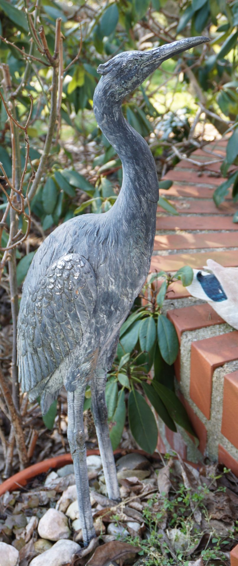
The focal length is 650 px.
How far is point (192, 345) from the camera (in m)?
1.288
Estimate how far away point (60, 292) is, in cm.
100.4
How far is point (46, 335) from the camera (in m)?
1.061
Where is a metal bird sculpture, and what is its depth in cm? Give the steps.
Position in the image: (92, 278)
Edge pixels: (85, 543), (136, 54)
Apparent size = sqrt((136 - 85)^2 + (543 - 54)^2) = 492 px
Real size: about 76.0 cm
Distance = focal length * real size / apparent size = 650 * 76.0 / 492 = 100.4 cm
